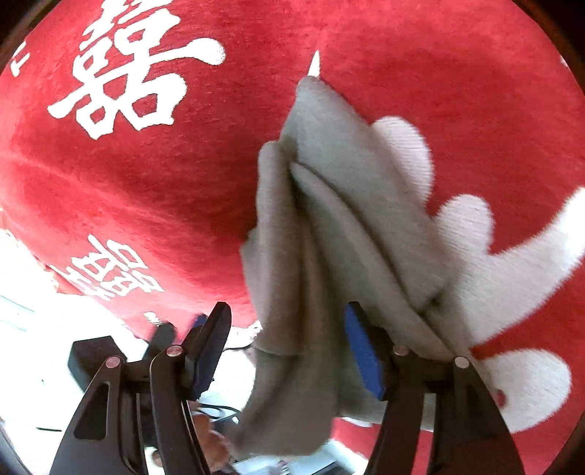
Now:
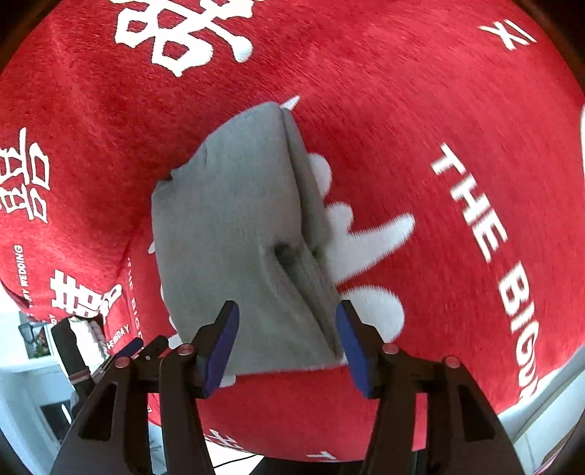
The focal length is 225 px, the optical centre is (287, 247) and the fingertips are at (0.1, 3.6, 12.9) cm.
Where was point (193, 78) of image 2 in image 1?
[189, 113]
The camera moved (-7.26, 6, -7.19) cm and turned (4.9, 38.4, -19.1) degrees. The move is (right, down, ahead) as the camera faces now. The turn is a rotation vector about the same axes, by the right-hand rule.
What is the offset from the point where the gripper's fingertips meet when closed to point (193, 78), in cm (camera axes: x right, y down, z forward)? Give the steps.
Same point in image 1: (189, 113)
Lens distortion: too large to triangulate
Depth by eye ≈ 19.3 cm
Right of the camera ≈ -11.1 cm
Down from the camera ≈ -20.0 cm
Offset = (right, down, depth) − fingertips = (-11.1, -20.0, 19.3) − (0.1, 3.6, 12.9) = (-11.2, -23.6, 6.4) cm
Between the fingers? no
